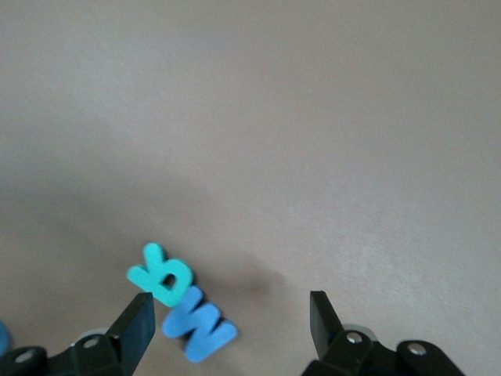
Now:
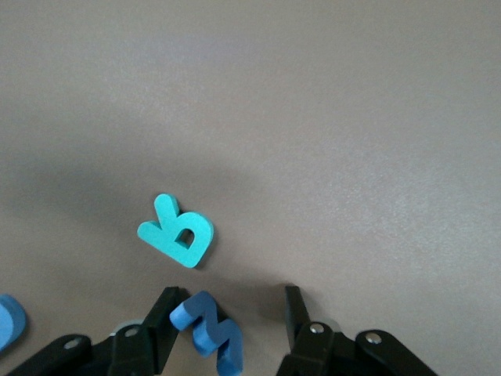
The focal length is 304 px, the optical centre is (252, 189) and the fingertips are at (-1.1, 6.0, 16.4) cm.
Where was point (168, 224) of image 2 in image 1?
[154, 268]
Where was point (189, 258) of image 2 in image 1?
[171, 298]
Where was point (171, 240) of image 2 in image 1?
[156, 283]
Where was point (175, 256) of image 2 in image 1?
[158, 297]
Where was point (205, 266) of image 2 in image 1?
[184, 307]
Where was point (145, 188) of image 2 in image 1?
[136, 235]
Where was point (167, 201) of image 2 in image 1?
[155, 248]
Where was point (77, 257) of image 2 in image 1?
[66, 288]
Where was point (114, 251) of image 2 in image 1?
[102, 287]
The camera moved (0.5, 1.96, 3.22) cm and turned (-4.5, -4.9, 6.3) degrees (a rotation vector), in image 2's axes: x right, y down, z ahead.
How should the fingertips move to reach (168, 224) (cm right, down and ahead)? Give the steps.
Same point in image 1: (154, 268)
Lens distortion: small
Without the rotation = (154, 268) rotated by (4.5, 4.9, -6.3) degrees = (191, 250)
Parallax in y = 250 - 224 = 26 px
Pixels from centre = 250 - 189 = 61 px
Depth = (focal length × move down - pixels from centre × move ahead) / parallax = (304 × 1.96 - 61 × 3.22) / 26 = (595.84 - 196.42) / 26 = 399.42 / 26 = 15.4 cm
Right of the camera = (x - centre x) × depth / focal length = (168 - 252) × 15.4 / 304 = -4.3 cm
Down from the camera = (y - centre y) × depth / focal length = (224 - 189) × 15.4 / 304 = 1.8 cm
From the fingertips = (right, down, depth) - fingertips = (-4.3, 1.8, 15.4) - (-1.1, 6.0, 16.4) = (-3.2, -4.2, -1.0) cm
If I closed now, would that point be between the fingertips? no
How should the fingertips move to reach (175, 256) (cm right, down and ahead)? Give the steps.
Same point in image 1: (158, 297)
Lens distortion: small
Without the rotation = (158, 297) rotated by (4.5, 4.9, -6.3) degrees = (198, 277)
Parallax in x = 198 - 175 = 23 px
Pixels from centre = 198 - 252 = -54 px
Depth = (focal length × move right - pixels from centre × move ahead) / parallax = (304 × 0.5 - (-54) × 3.22) / 23 = (152 - (-173.88)) / 23 = 325.88 / 23 = 14.2 cm
Right of the camera = (x - centre x) × depth / focal length = (175 - 252) × 14.2 / 304 = -3.6 cm
Down from the camera = (y - centre y) × depth / focal length = (256 - 189) × 14.2 / 304 = 3.1 cm
From the fingertips = (right, down, depth) - fingertips = (-3.6, 3.1, 14.2) - (-1.1, 6.0, 16.4) = (-2.5, -2.9, -2.2) cm
If I closed now, would that point be between the fingertips? no
